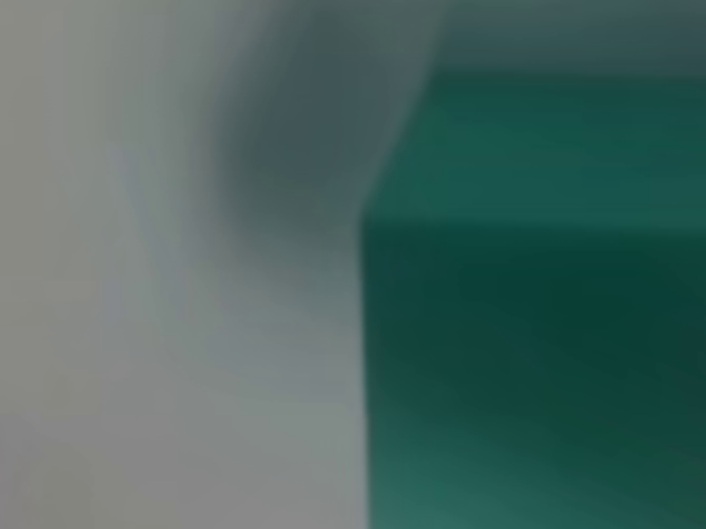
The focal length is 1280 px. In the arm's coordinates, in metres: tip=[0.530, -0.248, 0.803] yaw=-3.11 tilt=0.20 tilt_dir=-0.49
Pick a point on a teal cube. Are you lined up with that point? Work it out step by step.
Teal cube: at (580, 239)
Where the gripper would land: (484, 405)
Error right in the picture ≈ 0.009 m
Error up in the picture ≈ 0.018 m
Picture right, in the arm's axes = (cos(yaw), sin(yaw)) = (cos(-3.11), sin(-3.11)) = (-1.000, -0.032)
Picture up, in the arm's axes = (-sin(yaw), cos(yaw)) = (0.032, -1.000)
Move = error right × picture right + error up × picture up = 0.009 × (-1.000, -0.032) + 0.018 × (0.032, -1.000) = (-0.008, -0.018) m
Target = tip + move = (0.530, -0.248) + (-0.008, -0.018) = (0.522, -0.266) m
Length of the move = √((-0.008)² + (-0.018)²) = 0.01970 m
Lined up (within 0.02 m)? 0.01970 < 0.02, so yes
